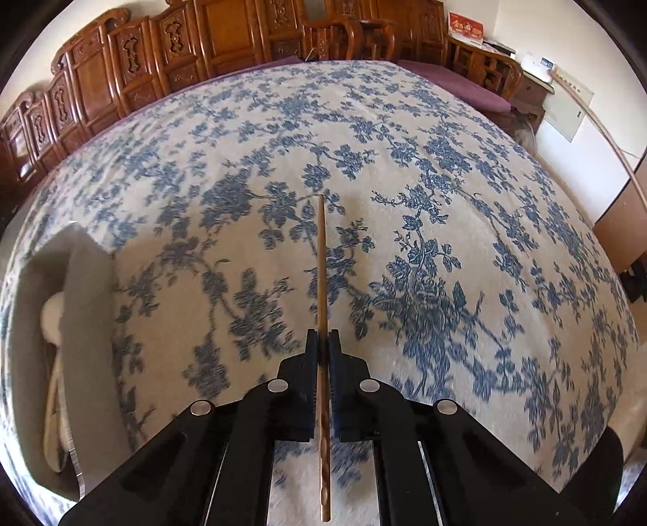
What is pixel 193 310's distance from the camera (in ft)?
0.479

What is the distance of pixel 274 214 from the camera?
0.184m

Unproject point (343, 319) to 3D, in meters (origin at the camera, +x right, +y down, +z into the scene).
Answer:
(0.012, 0.026, 0.143)

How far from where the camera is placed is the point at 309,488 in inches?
3.77

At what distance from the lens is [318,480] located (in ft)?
0.322

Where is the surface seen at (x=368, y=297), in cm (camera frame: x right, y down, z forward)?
(2.7, 1.4, 14.9)

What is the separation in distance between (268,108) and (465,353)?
359 mm

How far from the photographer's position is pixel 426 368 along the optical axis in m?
0.127

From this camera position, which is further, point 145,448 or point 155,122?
point 155,122

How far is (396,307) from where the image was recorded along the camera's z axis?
14.6cm

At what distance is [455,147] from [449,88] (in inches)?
27.18

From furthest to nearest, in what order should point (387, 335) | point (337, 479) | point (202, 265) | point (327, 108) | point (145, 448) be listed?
point (327, 108) > point (202, 265) > point (387, 335) > point (337, 479) > point (145, 448)

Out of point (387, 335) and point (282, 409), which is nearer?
point (282, 409)

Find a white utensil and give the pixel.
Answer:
(55, 320)

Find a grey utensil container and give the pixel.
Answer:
[49, 344]

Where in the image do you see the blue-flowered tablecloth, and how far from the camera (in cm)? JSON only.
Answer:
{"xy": [425, 182], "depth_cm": 20.2}

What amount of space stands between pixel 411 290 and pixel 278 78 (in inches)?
18.33

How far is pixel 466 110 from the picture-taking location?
1.019 feet

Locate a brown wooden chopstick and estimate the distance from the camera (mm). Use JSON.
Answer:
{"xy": [322, 263], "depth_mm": 153}

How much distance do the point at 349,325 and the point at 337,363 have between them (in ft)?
0.164

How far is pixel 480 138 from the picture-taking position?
25.7 centimetres
